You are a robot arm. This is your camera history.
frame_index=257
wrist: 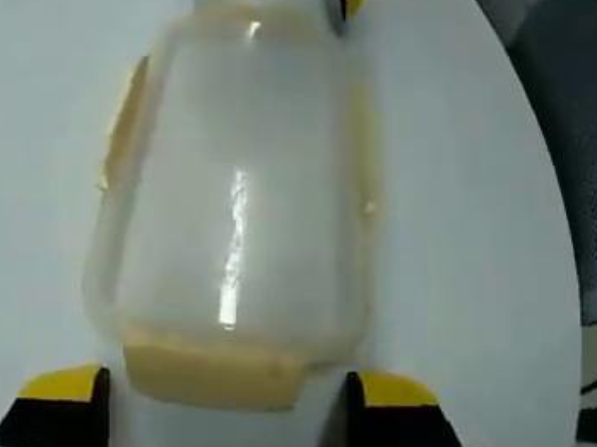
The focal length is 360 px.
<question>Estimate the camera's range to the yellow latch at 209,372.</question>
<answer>Approximately 117mm.</answer>
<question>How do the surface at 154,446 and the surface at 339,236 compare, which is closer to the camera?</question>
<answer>The surface at 154,446.</answer>
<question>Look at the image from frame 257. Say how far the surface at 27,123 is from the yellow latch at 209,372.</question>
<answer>Approximately 160mm.</answer>
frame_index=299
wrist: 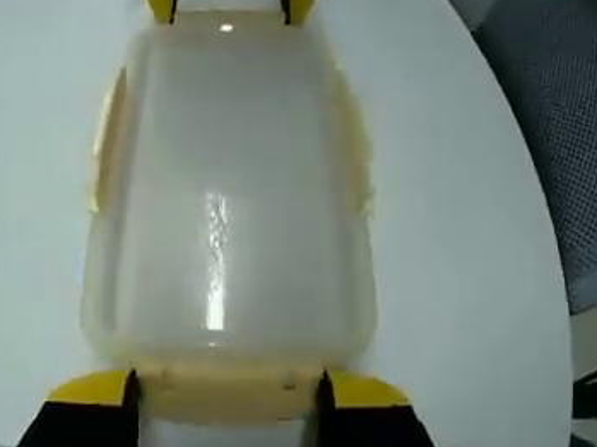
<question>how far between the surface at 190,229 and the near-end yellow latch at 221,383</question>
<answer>Approximately 58mm.</answer>
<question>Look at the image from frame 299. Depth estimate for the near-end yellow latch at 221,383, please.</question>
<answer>Approximately 111mm.</answer>
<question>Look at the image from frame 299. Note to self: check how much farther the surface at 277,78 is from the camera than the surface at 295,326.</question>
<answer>Approximately 46mm.</answer>
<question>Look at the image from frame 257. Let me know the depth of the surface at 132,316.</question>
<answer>Approximately 128mm.</answer>
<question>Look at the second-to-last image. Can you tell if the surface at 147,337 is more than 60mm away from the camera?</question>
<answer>Yep.</answer>
